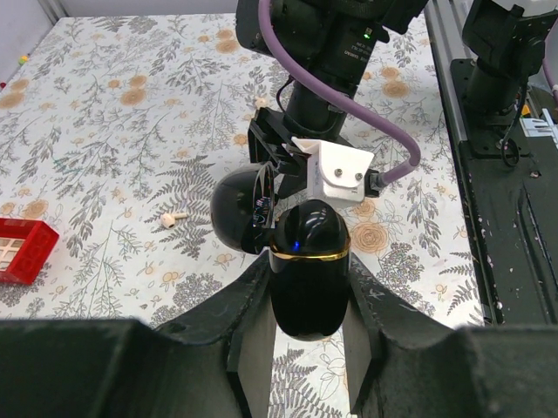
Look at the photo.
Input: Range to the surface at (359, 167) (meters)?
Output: 0.29
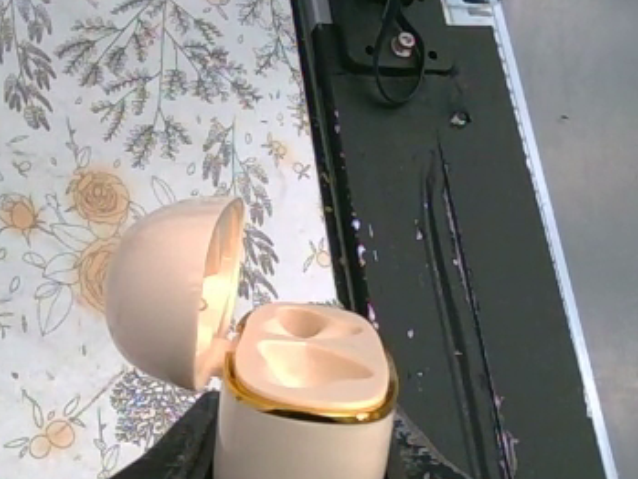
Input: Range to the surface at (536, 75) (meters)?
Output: 0.51
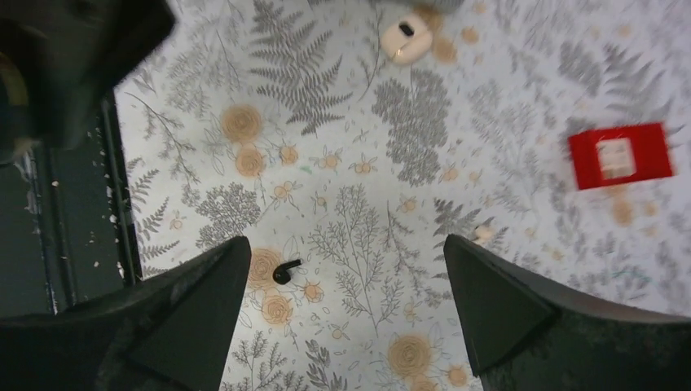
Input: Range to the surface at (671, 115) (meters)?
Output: 0.43
